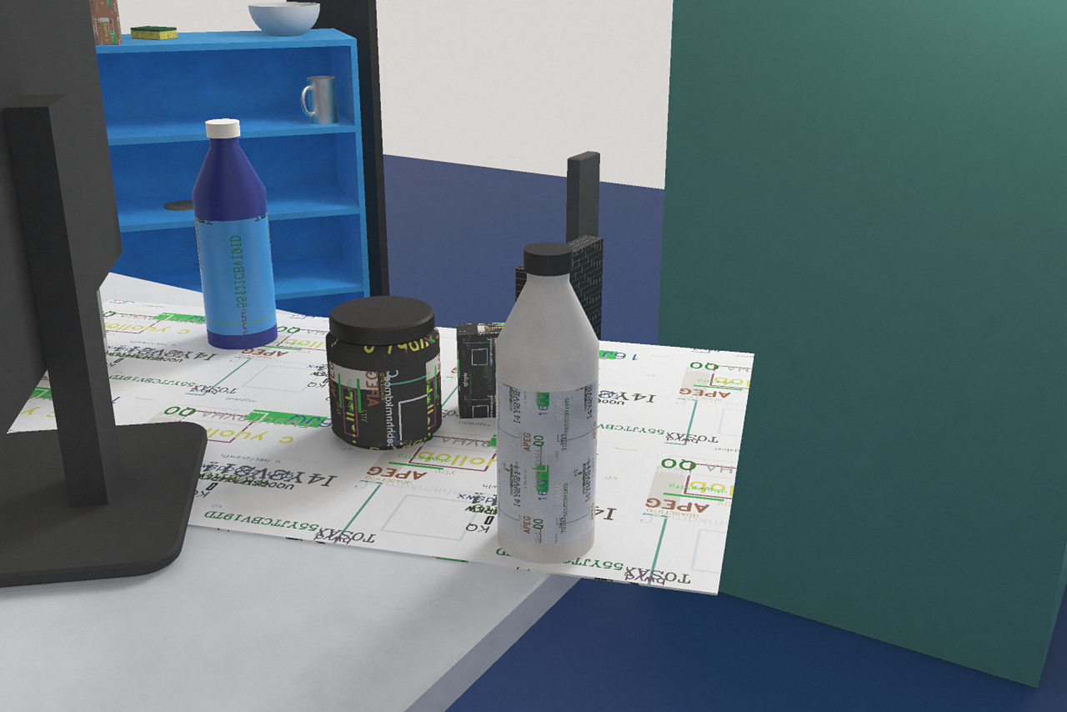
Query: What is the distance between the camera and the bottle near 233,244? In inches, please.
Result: In this image, the depth of the bottle near 233,244 is roughly 41.0 inches.
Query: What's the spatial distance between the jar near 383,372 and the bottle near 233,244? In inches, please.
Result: The jar near 383,372 and the bottle near 233,244 sit about 11.2 inches from each other.
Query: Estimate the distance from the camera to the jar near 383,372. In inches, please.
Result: The image puts the jar near 383,372 at a depth of 33.2 inches.
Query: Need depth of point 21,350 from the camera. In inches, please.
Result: Relative to the camera, point 21,350 sits at a depth of 26.7 inches.
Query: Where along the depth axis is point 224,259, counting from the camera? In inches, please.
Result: The distance from the camera to point 224,259 is 41.2 inches.
